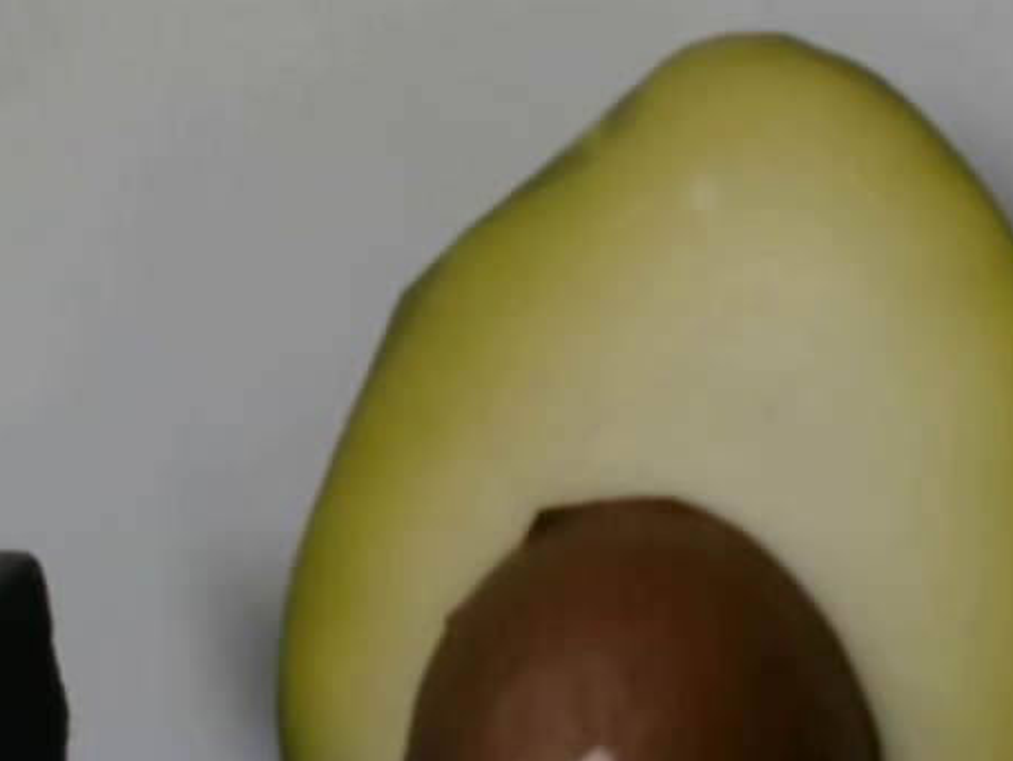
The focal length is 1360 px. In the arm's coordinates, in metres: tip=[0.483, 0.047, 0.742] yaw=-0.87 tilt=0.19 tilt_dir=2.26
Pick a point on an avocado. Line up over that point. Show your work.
Avocado: at (753, 335)
Spot straight below the gripper: (561, 585)
Error right in the picture ≈ 0.015 m
Error up in the picture ≈ 0.028 m
Picture right, in the arm's axes = (cos(yaw), sin(yaw)) = (cos(-0.87), sin(-0.87)) = (0.645, -0.764)
Picture up, in the arm's axes = (-sin(yaw), cos(yaw)) = (0.764, 0.645)
Move = error right × picture right + error up × picture up = 0.015 × (0.645, -0.764) + 0.028 × (0.764, 0.645) = (0.031, 0.007) m
Target = tip + move = (0.483, 0.047) + (0.031, 0.007) = (0.514, 0.054) m
Distance to move = √(0.031² + 0.007²) = 0.032 m
Lined up before the move (within 0.02 m)? 0.032 ≥ 0.02, so no
